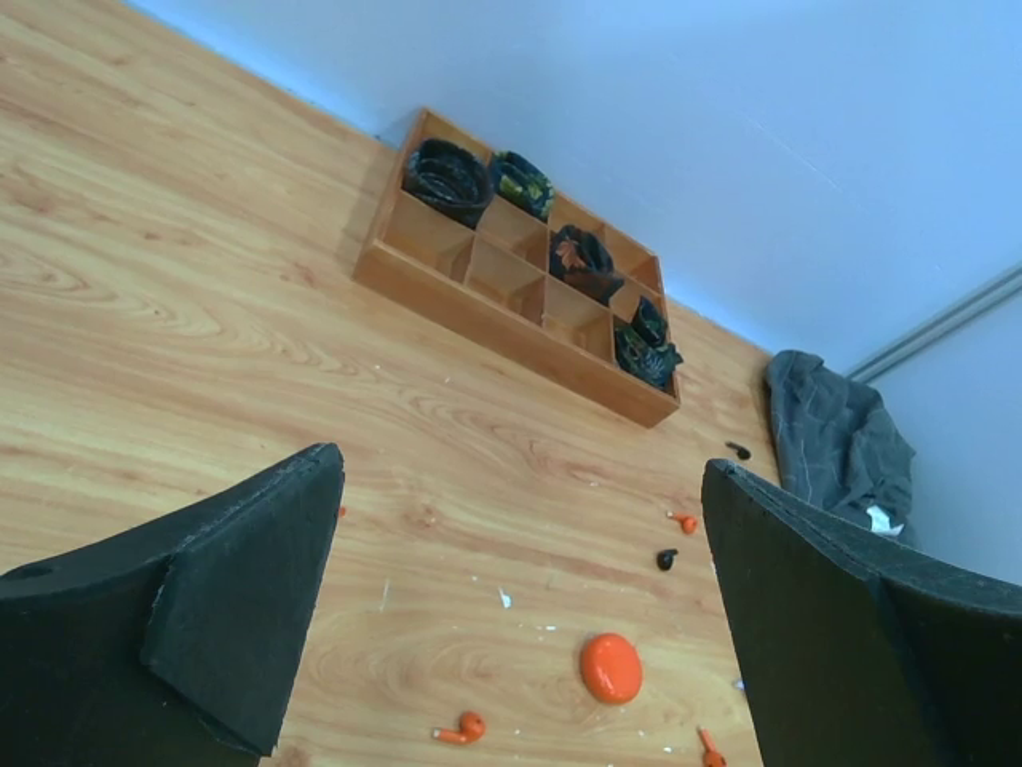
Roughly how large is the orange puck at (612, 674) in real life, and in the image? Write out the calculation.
Real size ~ 4.8 cm
Edges: (612, 633), (612, 703)
Size in the image = 703 - 633 = 70 px
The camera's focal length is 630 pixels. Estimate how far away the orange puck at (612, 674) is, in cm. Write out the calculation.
Depth = focal length * real size / size in the image = 630 * 4.8 / 70 = 43.2 cm
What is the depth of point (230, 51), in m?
0.630
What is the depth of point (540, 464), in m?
0.553
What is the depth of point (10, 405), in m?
0.341
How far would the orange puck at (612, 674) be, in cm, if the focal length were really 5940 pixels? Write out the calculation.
Depth = focal length * real size / size in the image = 5940 * 4.8 / 70 = 407.3 cm
